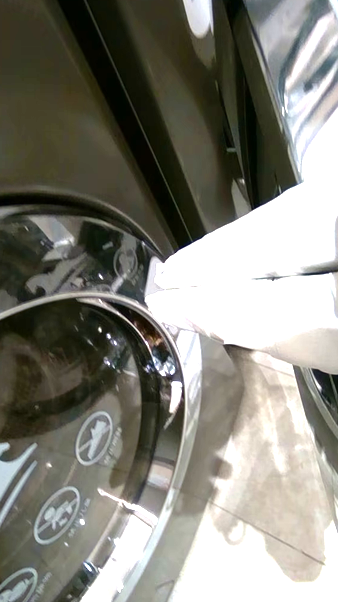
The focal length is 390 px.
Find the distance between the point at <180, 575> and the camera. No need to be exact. 77 cm
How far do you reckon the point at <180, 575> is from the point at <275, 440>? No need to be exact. 34 cm
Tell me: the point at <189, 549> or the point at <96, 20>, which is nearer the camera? the point at <96, 20>
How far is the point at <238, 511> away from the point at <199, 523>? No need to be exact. 9 cm
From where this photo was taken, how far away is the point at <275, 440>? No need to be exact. 83 cm
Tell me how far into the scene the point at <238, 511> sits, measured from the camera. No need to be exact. 79 cm
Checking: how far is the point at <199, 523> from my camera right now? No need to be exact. 81 cm
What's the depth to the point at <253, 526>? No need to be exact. 77 cm
